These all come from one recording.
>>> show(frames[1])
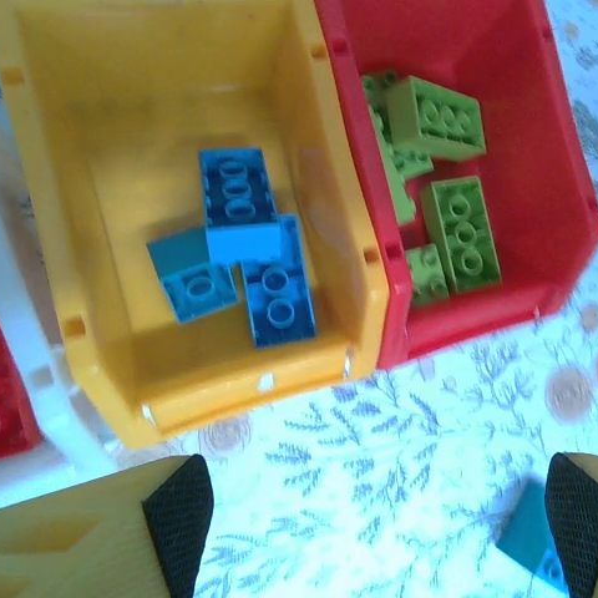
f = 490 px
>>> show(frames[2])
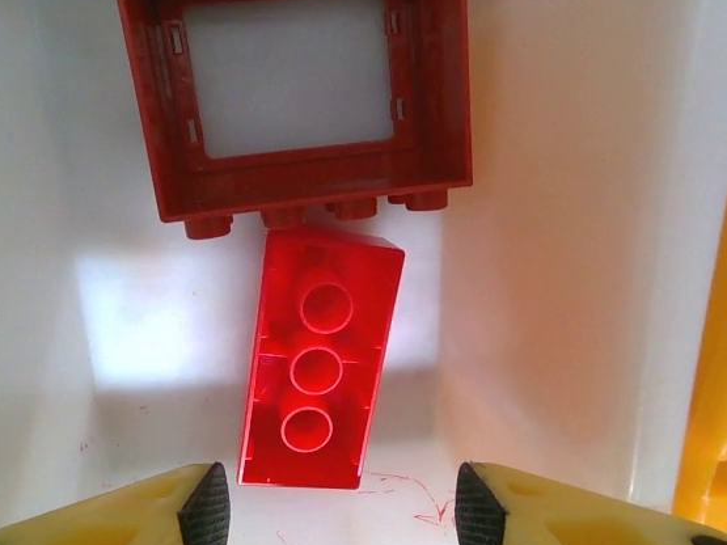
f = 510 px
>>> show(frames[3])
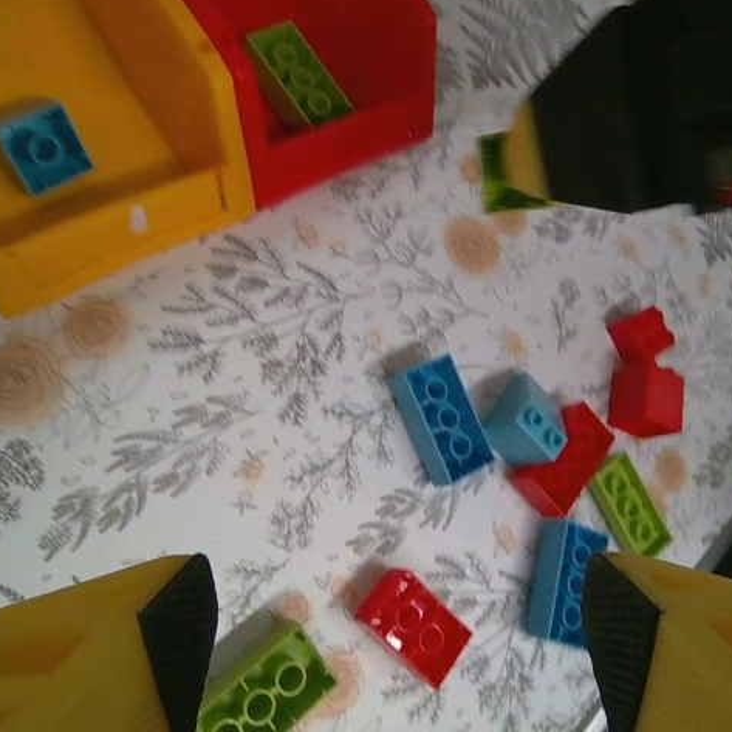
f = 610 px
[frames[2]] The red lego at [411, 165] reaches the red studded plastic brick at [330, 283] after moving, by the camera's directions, 2 cm left, 3 cm down and 1 cm back.
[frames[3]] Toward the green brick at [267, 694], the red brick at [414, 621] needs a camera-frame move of 6 cm left, 2 cm down and 3 cm back.
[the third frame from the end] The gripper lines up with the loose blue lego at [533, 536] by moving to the right.
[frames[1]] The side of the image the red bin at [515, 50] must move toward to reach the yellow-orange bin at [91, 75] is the left.
